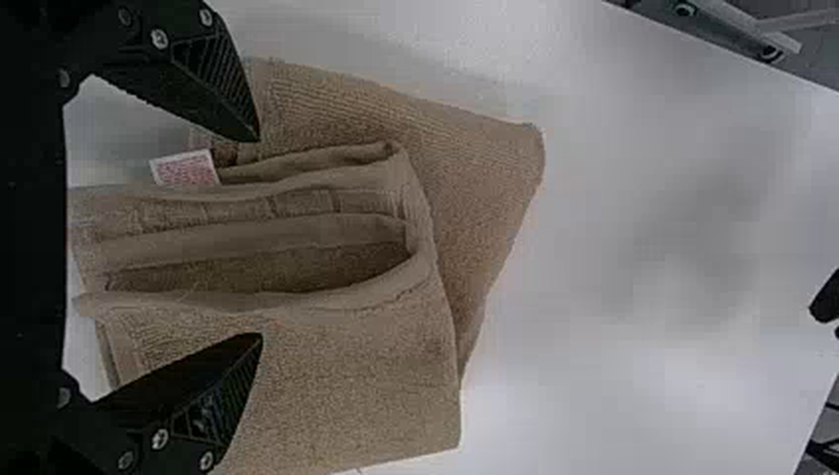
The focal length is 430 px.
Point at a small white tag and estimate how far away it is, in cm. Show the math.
Pixel: (185, 169)
Edges: (153, 176), (211, 166)
Span in the image = √((211 − 153)² + (176 − 166)²) = 59 px
True span ≈ 2.7 cm
Distance = focal length × true span ÷ span in the image = 430 × 2.7 ÷ 59 = 19.7 cm
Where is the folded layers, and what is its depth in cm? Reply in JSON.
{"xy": [327, 246], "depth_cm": 22.1}
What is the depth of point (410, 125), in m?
0.222
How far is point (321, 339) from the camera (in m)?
0.220
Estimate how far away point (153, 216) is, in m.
0.197
